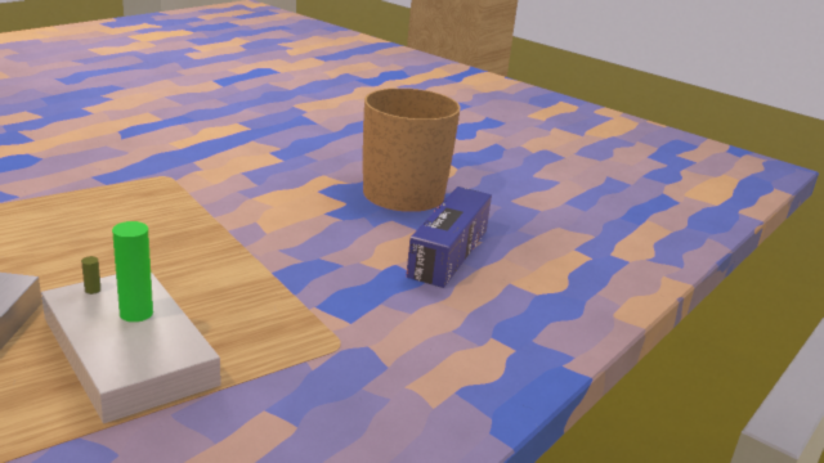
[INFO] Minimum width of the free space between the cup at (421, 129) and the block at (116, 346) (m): 0.226 m
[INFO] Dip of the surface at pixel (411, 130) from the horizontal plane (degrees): 89°
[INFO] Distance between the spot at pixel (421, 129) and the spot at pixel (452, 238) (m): 0.119 m
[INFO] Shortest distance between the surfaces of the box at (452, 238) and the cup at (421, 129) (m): 0.027 m
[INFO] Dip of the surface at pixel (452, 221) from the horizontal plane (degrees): 0°
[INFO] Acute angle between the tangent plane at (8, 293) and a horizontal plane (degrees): 0°
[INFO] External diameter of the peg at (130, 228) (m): 0.020 m
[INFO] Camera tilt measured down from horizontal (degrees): 27°
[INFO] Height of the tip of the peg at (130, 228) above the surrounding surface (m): 0.059 m
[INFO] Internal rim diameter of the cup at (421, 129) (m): 0.080 m
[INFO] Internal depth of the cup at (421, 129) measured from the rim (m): 0.083 m
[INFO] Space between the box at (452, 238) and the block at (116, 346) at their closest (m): 0.172 m
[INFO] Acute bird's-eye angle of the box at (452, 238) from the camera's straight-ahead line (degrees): 19°
